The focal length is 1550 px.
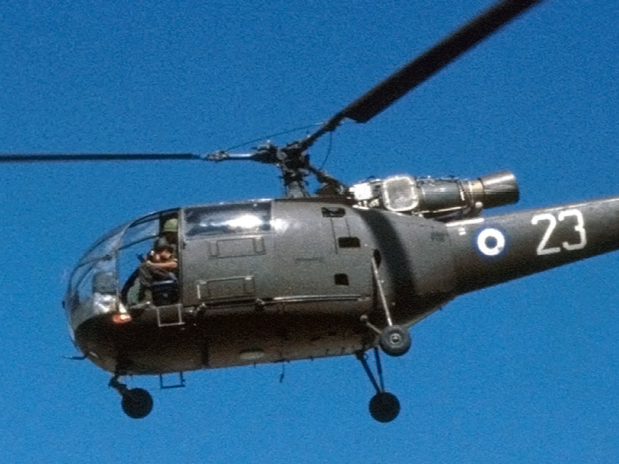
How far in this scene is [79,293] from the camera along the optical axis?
2354 cm

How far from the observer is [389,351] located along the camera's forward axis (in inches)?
895

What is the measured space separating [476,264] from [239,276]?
157 inches

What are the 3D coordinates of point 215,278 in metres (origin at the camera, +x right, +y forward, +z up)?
(-1.36, 22.71, -0.68)

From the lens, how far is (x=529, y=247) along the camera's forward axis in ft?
80.3

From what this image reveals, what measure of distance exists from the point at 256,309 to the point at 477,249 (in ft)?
12.8

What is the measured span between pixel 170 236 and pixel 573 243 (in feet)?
21.0

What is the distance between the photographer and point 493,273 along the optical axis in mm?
24481

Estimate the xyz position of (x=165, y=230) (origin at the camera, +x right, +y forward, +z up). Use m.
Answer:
(-2.17, 23.51, 0.03)

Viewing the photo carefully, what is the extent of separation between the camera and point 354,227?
23.6 meters

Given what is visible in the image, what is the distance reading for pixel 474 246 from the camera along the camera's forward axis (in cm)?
2431

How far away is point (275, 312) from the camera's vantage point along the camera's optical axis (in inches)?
892

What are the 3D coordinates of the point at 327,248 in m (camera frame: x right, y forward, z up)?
(0.26, 23.21, -0.24)

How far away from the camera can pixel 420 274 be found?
940 inches

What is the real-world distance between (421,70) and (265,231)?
11.3ft

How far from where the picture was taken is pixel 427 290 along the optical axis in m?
23.9

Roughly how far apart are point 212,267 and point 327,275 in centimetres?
171

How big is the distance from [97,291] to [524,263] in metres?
6.72
